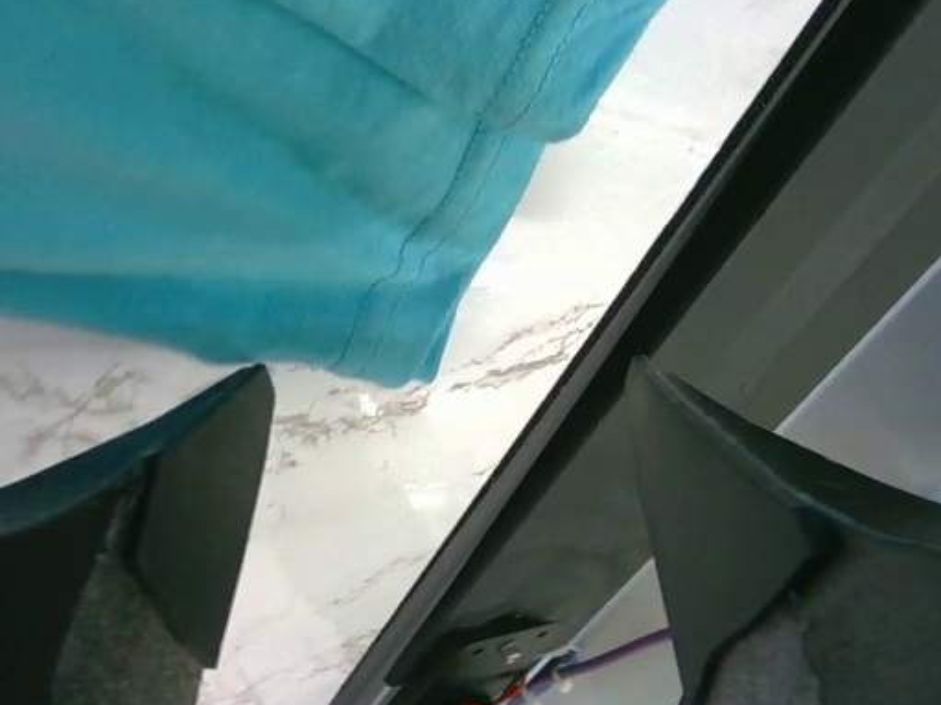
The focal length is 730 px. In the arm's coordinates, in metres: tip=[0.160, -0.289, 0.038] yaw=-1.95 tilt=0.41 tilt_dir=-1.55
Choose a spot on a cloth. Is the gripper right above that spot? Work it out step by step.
Cloth: at (218, 100)
Going straight down, the gripper lands at: (421, 333)
Error right in the image ≈ -0.031 m
Error up in the image ≈ 0.062 m
Image right, in the arm's axes = (cos(yaw), sin(yaw)) = (cos(-1.95), sin(-1.95)) = (-0.370, -0.929)
Image up, in the arm's axes = (-sin(yaw), cos(yaw)) = (0.929, -0.370)
Move = error right · image right + error up · image up = -0.031 · (-0.370, -0.929) + 0.062 · (0.929, -0.370) = (0.069, 0.006) m
Target = tip + move = (0.160, -0.289) + (0.069, 0.006) = (0.229, -0.283) m
Distance to move = √(0.069² + 0.006²) = 0.069 m
Lined up (within 0.02 m)? 0.069 ≥ 0.02, so no
